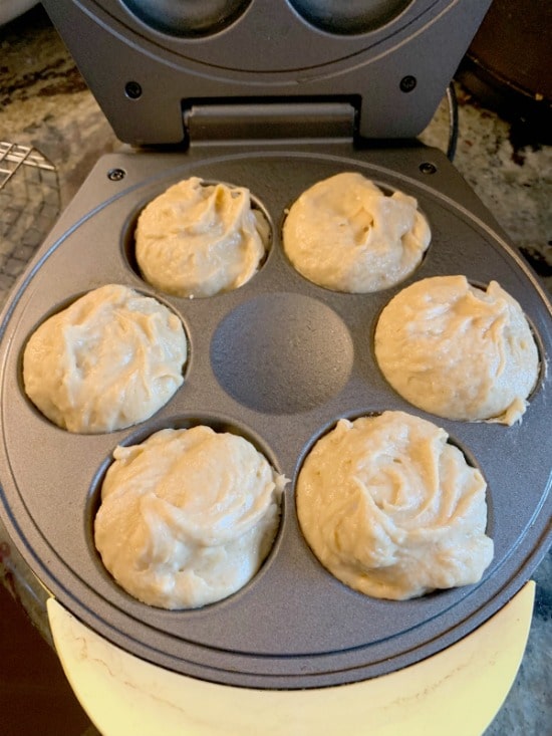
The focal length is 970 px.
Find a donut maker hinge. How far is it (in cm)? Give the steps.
Position in the image: (270, 120)
Edge pixels: (184, 123), (356, 118)
Size in the image = √((356 − 184)² + (123 − 118)²) = 172 px
Actual size ≈ 6.8 cm
Depth = focal length × actual size ÷ size in the image = 970 × 6.8 ÷ 172 = 38.3 cm
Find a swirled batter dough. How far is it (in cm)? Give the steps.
Position in the image: (394, 508)
Edge pixels: (314, 448), (481, 572)
Size in the image = √((481 − 314)² + (572 − 448)²) = 208 px
Actual size ≈ 6.5 cm
Depth = focal length × actual size ÷ size in the image = 970 × 6.5 ÷ 208 = 30.3 cm
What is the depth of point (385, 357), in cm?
33.8
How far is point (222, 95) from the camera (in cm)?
36.8
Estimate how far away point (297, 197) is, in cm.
37.7
